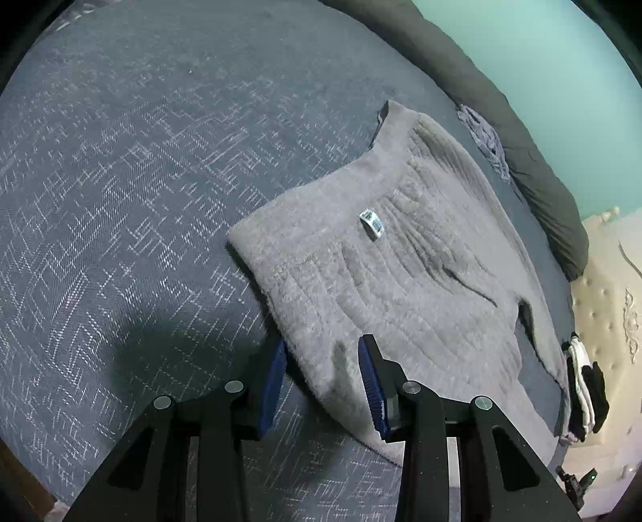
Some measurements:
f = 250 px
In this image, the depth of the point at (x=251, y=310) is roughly 0.133 metres.
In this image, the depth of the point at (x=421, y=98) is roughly 0.422 metres.
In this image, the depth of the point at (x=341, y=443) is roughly 0.136 metres.
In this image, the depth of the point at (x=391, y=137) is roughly 0.232 metres.
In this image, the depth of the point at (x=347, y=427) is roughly 0.135 metres.
